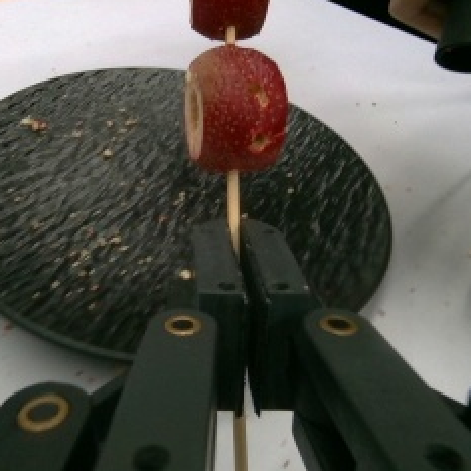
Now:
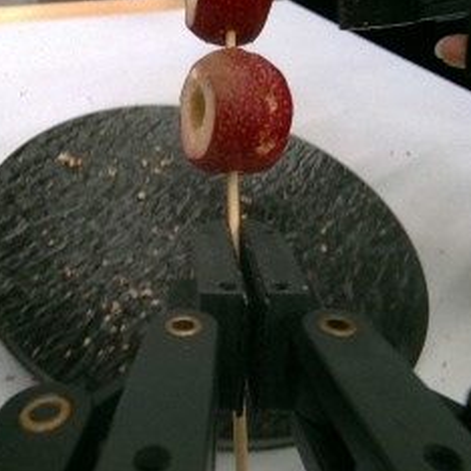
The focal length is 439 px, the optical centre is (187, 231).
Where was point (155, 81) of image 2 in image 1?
[121, 49]
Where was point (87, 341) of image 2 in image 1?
[55, 284]
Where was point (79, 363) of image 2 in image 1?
[47, 303]
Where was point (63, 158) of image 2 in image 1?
[26, 121]
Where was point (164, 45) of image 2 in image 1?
[127, 16]
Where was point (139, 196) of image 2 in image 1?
[106, 154]
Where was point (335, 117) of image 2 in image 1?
[301, 74]
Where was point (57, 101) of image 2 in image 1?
[21, 74]
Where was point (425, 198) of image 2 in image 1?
[392, 143]
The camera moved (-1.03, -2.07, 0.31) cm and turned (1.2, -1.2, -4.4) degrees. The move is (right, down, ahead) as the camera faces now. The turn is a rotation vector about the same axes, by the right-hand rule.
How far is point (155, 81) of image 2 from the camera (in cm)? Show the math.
In image 1: (121, 49)
Lens distortion: small
Without the rotation = (121, 49) rotated by (-1.2, 1.2, 4.4) degrees = (145, 56)
Shift in y = 56 - 81 = -25 px
Pixels from centre = 56 - 231 = -175 px
Depth = (focal length · move down - pixels from centre · move ahead) / shift = (439 · (-2.07) - (-175) · 0.31) / (-25) = (-908.73 - (-54.25)) / (-25) = -854.48 / (-25) = 34.2 cm
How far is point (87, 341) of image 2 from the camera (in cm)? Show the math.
In image 1: (55, 284)
Lens distortion: small
Without the rotation = (55, 284) rotated by (-1.2, 1.2, 4.4) degrees = (61, 283)
Shift in y = 283 - 341 = -58 px
Pixels from centre = 283 - 231 = 52 px
Depth = (focal length · move down - pixels from centre · move ahead) / shift = (439 · (-2.07) - 52 · 0.31) / (-58) = (-908.73 - 16.12) / (-58) = -924.85 / (-58) = 15.9 cm
